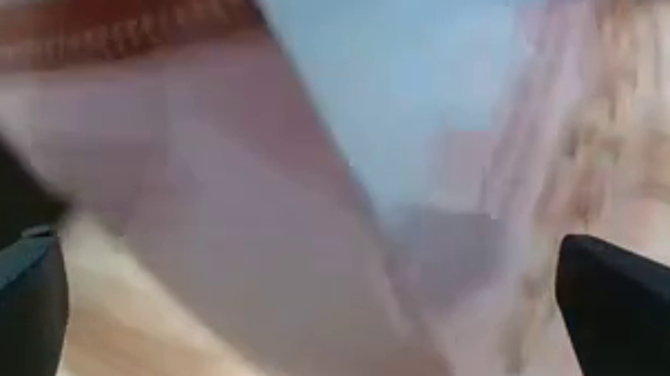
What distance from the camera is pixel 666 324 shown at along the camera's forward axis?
0.088 m

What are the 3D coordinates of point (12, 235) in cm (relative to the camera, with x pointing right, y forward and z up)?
(-13.7, 29.2, -2.0)

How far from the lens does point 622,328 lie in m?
0.096

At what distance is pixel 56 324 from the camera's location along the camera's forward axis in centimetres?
9.5

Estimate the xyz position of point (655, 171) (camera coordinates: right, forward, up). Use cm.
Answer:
(10.6, 25.4, 0.6)

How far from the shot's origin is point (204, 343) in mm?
266

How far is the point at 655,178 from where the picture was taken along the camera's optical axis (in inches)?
9.95

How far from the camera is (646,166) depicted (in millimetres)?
255

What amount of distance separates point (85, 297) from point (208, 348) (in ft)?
0.217

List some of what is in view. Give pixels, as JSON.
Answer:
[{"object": "box", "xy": [379, 29]}]

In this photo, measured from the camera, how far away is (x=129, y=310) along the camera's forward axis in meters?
0.283

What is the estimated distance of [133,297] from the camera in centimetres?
28.6
